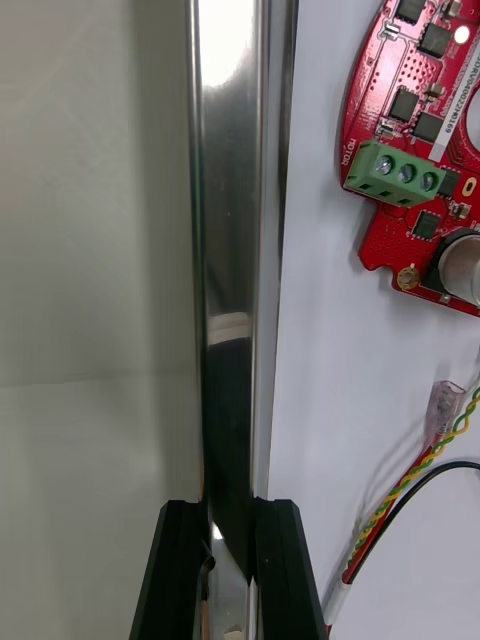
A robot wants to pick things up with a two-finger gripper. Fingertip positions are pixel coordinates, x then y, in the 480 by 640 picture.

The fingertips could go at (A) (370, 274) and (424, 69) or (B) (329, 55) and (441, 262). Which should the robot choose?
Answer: A

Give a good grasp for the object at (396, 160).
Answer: [[325, 139], [446, 203]]

